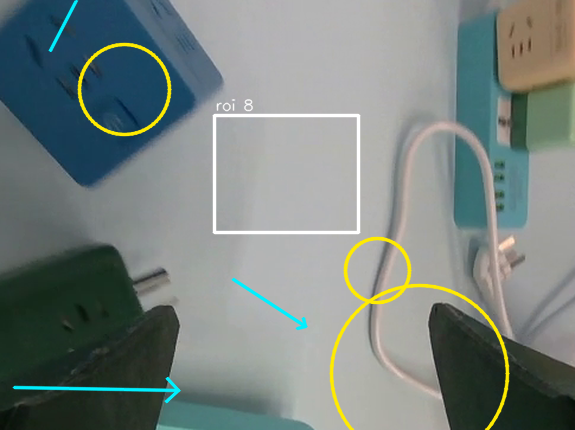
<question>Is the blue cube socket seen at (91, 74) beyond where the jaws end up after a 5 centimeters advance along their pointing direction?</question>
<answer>Yes</answer>
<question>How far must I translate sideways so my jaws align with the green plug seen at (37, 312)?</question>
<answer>Left 9.2 centimeters</answer>
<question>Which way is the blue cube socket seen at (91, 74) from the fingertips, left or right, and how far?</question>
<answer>Left 7.1 centimeters</answer>
